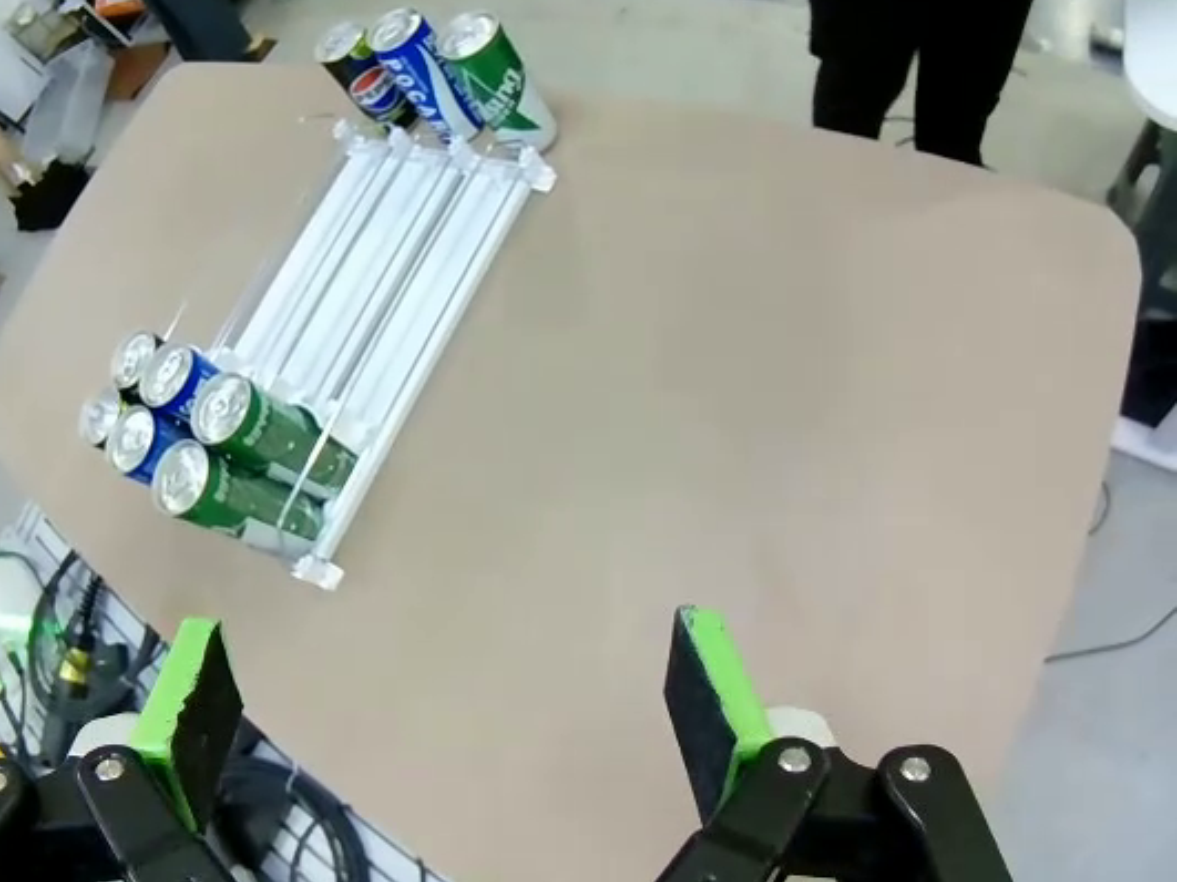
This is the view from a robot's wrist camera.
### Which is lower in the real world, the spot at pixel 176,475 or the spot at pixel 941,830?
spot at pixel 176,475

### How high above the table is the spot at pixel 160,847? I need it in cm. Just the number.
42.8

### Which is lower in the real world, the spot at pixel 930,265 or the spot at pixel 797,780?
spot at pixel 930,265

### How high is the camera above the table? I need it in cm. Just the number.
49.6

